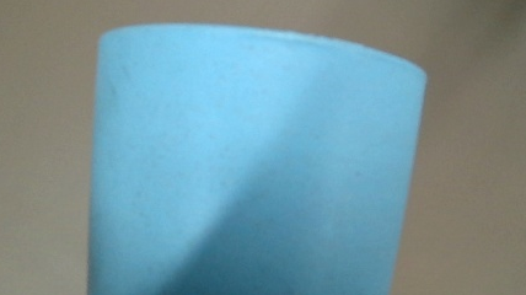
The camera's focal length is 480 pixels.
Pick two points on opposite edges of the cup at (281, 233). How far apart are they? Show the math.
Physical size ≈ 7.1 cm
Edge pixels: (90, 224), (398, 239)
Apparent size = √((398 - 90)² + (239 - 224)²) = 308 px
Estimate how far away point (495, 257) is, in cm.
46.3
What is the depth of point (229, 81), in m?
0.086
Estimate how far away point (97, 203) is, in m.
0.105
